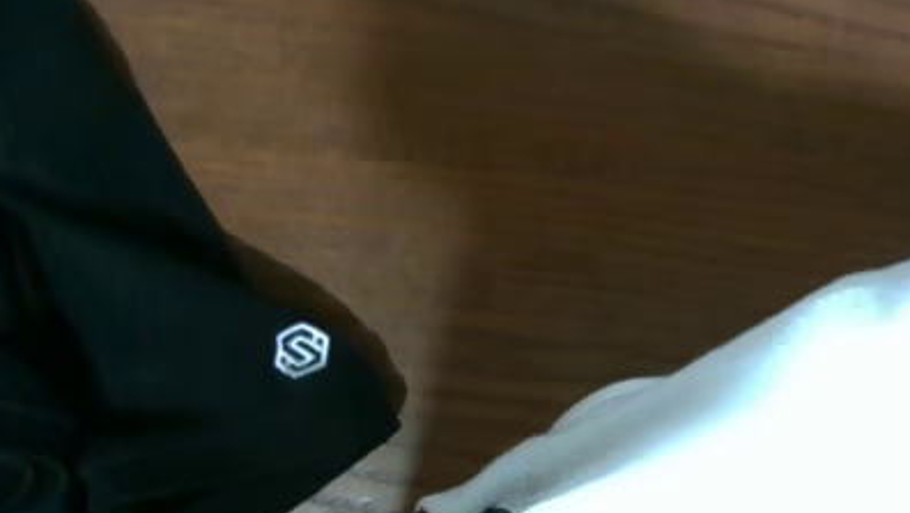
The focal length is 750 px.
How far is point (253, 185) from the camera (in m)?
0.254
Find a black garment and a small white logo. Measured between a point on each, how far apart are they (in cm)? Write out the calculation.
Black garment: at (24, 422), depth ≈ 21.8 cm
Small white logo: at (304, 346), depth ≈ 24.0 cm
Gap in the image plane ≈ 8.1 cm
Depth gap = 24.0 − 21.8 = 2.2 cm
Total distance = √(gap in the image plane² + depth gap²) = √(8.1² + 2.2²) = 8.4 cm
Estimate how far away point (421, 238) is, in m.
0.258
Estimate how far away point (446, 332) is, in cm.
25.8
